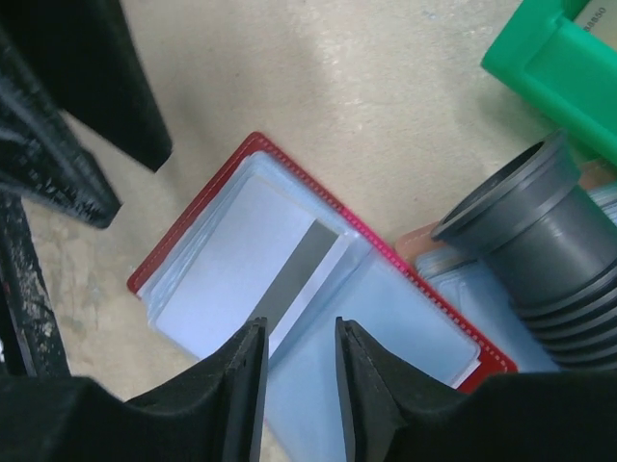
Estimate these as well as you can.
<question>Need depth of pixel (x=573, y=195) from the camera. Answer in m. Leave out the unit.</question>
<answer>0.126</answer>
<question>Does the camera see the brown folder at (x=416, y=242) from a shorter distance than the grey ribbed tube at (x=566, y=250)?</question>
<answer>No</answer>
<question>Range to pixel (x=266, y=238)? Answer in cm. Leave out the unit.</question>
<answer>18.9</answer>
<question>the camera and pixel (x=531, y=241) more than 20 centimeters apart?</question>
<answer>No</answer>
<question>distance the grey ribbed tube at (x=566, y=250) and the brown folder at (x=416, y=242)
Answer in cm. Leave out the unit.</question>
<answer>6.9</answer>
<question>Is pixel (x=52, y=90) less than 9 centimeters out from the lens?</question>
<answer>No</answer>
